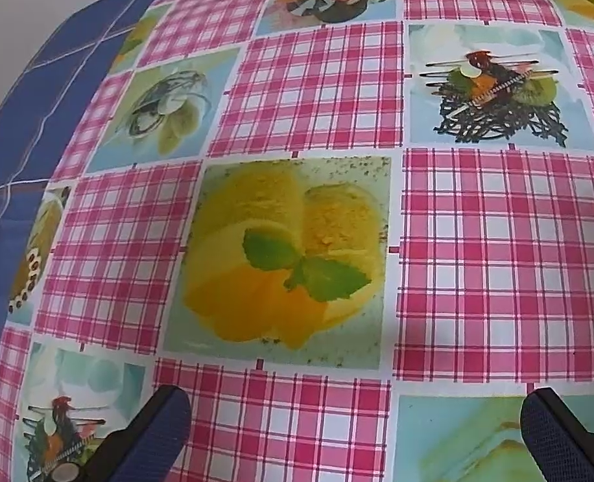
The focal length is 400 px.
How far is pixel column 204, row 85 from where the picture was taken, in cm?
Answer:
28.8
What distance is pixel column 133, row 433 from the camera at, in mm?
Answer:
79
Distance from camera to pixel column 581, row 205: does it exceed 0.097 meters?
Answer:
Yes
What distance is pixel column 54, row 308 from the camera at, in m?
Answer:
0.237
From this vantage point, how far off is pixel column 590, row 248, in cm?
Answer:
15.7
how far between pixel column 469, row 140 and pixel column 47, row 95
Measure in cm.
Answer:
46.6
